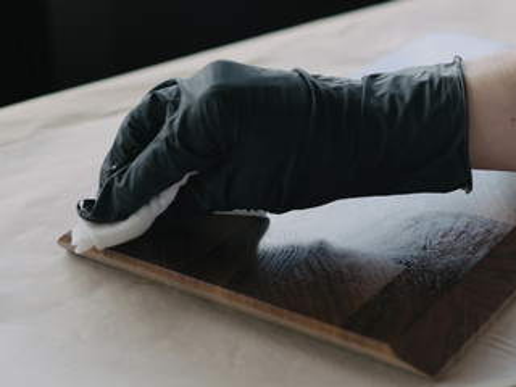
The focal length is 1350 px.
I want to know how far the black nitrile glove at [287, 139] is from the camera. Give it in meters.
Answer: 0.656 m
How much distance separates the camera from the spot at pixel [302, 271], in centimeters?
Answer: 67.5 cm
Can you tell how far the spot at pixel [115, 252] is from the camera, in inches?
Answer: 27.3 in
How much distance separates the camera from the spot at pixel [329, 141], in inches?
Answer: 26.1 in
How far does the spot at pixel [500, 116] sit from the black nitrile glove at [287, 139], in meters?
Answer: 0.108 m
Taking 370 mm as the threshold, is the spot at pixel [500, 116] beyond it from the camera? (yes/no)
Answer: Yes
